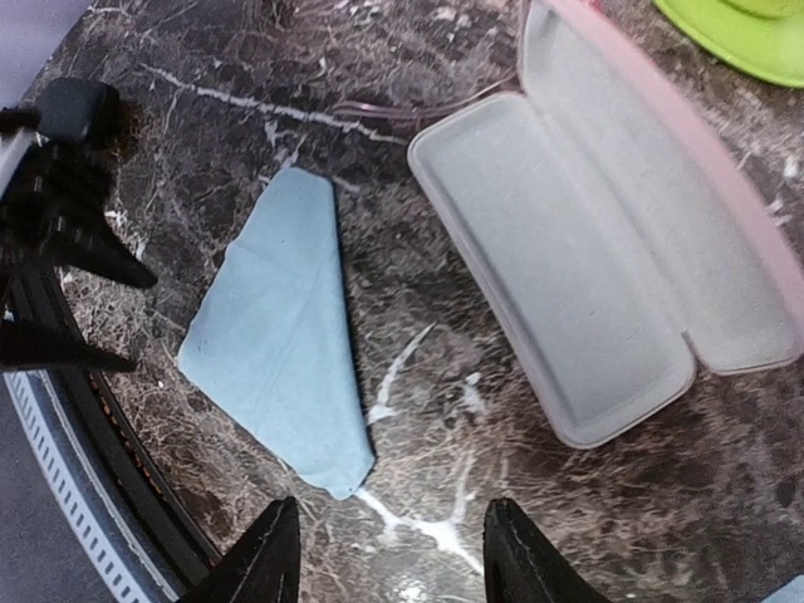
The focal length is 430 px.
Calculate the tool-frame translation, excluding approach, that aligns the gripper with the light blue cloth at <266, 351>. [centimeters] left 6.6, down 3.0
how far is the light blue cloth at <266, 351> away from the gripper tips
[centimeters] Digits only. 14.4
